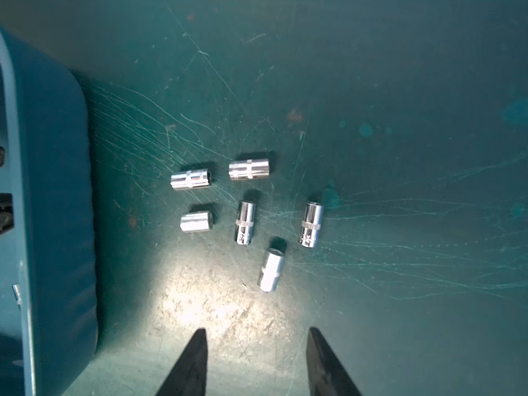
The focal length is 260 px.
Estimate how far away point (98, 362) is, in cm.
20.7
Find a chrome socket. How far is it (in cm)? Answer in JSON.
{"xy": [197, 178], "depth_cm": 17.5}
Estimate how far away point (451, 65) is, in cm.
15.9
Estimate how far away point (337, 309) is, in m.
0.177
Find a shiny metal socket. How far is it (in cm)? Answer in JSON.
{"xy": [314, 209], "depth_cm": 16.5}
